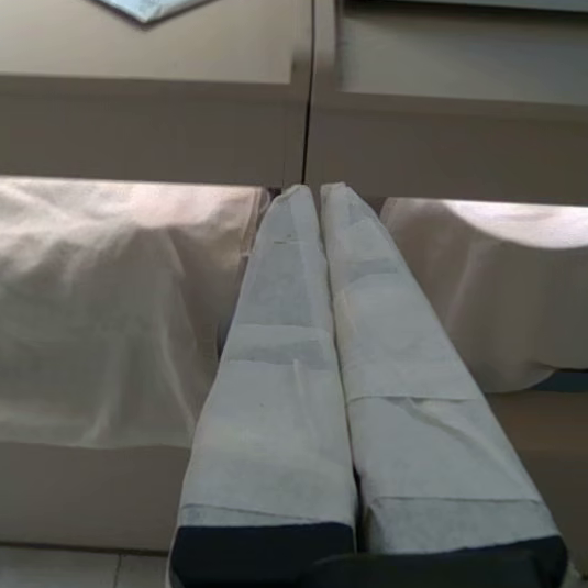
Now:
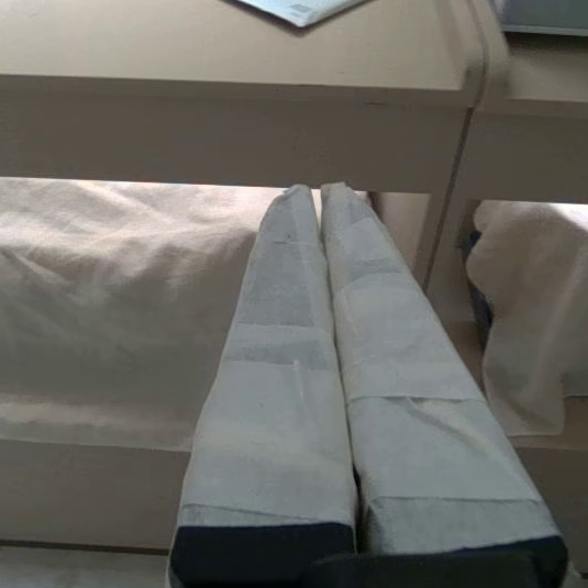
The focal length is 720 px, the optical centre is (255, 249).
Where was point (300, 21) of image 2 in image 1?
[145, 16]
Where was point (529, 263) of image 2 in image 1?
[426, 259]
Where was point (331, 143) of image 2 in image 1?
[172, 137]
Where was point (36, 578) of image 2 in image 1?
out of view
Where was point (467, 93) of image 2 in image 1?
[298, 87]
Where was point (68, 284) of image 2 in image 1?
out of view
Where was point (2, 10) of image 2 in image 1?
out of view
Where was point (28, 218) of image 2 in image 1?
out of view
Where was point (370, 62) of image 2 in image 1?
[209, 55]
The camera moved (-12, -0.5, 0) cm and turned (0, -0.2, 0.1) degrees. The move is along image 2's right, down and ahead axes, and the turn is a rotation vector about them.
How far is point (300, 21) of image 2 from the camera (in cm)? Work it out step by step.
Match in image 1: (145, 16)
Lens distortion: small
Without the rotation = (145, 16) rotated by (0, 0.2, -0.1) degrees = (147, 16)
Parallax in x = 147 − 300 = -153 px
Pixels from centre = 147 − 255 = -108 px
Depth = (focal length × move right − pixels from centre × move ahead) ÷ parallax = (720 × (-12) − (-108) × 0) ÷ (-153) = (-8640 − 0) ÷ (-153) = -8640 ÷ (-153) = 56.5 cm
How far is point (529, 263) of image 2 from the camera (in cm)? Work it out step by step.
Match in image 1: (426, 259)
Lens distortion: small
Without the rotation = (426, 259) rotated by (0, 0.2, -0.1) degrees = (429, 259)
Parallax in x = 429 − 529 = -100 px
Pixels from centre = 429 − 255 = 174 px
Depth = (focal length × move right − pixels from centre × move ahead) ÷ parallax = (720 × (-12) − 174 × 0) ÷ (-100) = (-8640 − 0) ÷ (-100) = -8640 ÷ (-100) = 86.4 cm
